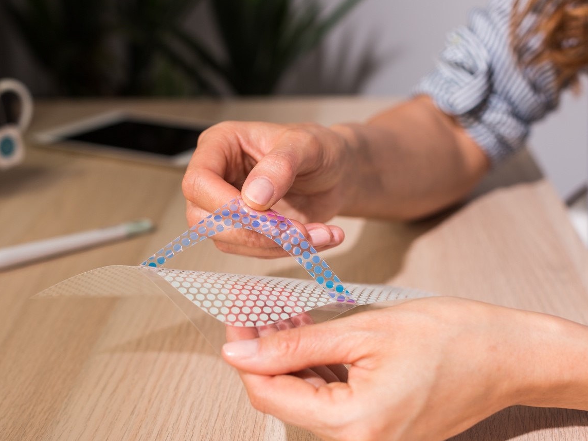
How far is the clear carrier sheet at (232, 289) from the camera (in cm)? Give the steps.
Edge pixels: (41, 294), (426, 294)
Actual size ≈ 27.2 cm
Size in pixels = 426 − 41 = 385 px
Focal length ≈ 600 px
Depth = focal length × actual size ÷ size in pixels = 600 × 27.2 ÷ 385 = 42.4 cm
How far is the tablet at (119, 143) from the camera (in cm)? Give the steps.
Edge pixels: (34, 134), (190, 158)
Actual size ≈ 25.3 cm
Size in pixels = √((190 − 34)² + (158 − 134)²) = 158 px
Depth = focal length × actual size ÷ size in pixels = 600 × 25.3 ÷ 158 = 96.1 cm
